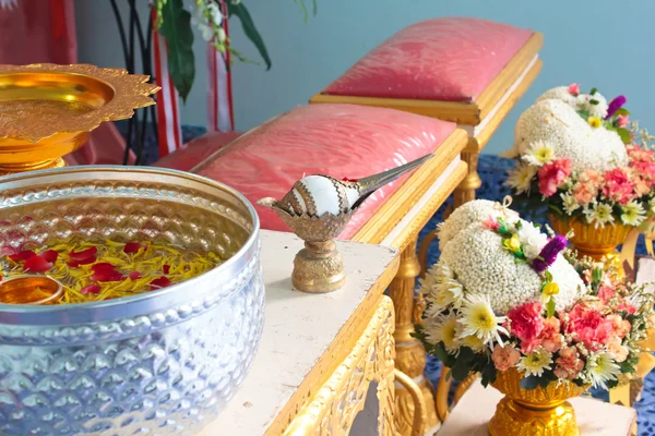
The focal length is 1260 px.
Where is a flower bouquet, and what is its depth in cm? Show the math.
Location: (584, 167)
Opposite edges: (543, 95), (626, 237)
Size in the image = √((626 − 543)² + (237 − 95)²) = 164 px
Real size ≈ 30.3 cm
Distance from the camera = focal length × real size / size in the image = 1260 × 30.3 / 164 = 232.8 cm
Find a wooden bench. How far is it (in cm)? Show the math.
Location: (448, 79)
Opposite edges: (310, 100), (537, 74)
Size in the image = √((537 − 310)² + (100 − 74)²) = 228 px
Real size ≈ 43.5 cm
Distance from the camera = focal length × real size / size in the image = 1260 × 43.5 / 228 = 240.4 cm
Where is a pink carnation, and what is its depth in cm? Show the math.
Location: (588, 326)
Opposite edges: (570, 311), (606, 341)
Size in the image = √((606 − 570)² + (341 − 311)²) = 47 px
Real size ≈ 6.6 cm
Distance from the camera = focal length × real size / size in the image = 1260 × 6.6 / 47 = 176.9 cm
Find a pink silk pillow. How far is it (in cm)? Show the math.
Location: (323, 153)
Opposite edges: (197, 172), (454, 129)
Size in the image = √((454 − 197)² + (172 − 129)²) = 261 px
Real size ≈ 38.1 cm
Distance from the camera = focal length × real size / size in the image = 1260 × 38.1 / 261 = 183.9 cm
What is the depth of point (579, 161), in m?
2.31
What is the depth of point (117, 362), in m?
1.11
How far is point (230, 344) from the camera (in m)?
1.16
